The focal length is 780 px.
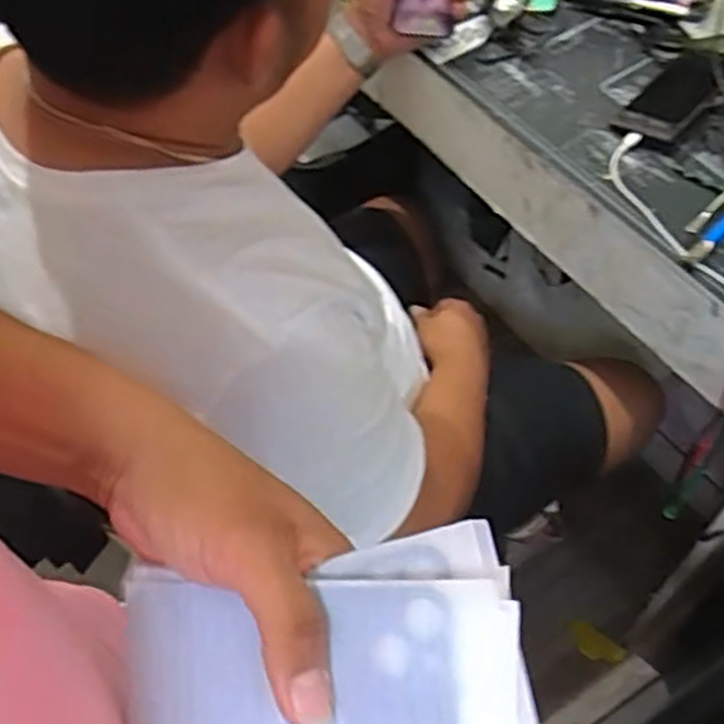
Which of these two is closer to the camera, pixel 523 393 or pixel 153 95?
pixel 153 95

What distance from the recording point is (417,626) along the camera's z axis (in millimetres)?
258

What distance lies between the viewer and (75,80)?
49.0 centimetres

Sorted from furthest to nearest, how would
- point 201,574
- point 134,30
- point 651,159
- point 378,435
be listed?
1. point 651,159
2. point 378,435
3. point 134,30
4. point 201,574

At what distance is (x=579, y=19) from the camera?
0.934 m

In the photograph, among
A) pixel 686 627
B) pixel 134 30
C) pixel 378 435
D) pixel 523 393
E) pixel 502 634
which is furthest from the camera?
pixel 686 627

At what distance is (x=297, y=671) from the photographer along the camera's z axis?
10.23 inches

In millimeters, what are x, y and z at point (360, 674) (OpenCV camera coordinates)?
(0, 109, 264)

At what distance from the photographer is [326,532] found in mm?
299

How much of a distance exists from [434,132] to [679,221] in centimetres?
34.0

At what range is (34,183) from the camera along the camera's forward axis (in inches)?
20.86

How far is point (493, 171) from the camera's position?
89.0cm

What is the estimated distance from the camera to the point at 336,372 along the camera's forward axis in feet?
1.674

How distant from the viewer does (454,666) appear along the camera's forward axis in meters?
0.251

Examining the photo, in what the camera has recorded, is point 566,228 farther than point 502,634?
Yes

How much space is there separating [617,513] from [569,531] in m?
0.090

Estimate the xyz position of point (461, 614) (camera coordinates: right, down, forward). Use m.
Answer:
(0.033, 0.085, 0.252)

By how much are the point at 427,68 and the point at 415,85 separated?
34mm

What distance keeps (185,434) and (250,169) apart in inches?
13.39

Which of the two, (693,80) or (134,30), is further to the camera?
(693,80)

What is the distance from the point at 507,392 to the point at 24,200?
52.6cm

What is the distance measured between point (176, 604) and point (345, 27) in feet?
2.450

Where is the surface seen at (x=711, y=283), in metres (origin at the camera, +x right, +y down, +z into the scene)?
(0.321, -0.071, 0.699)
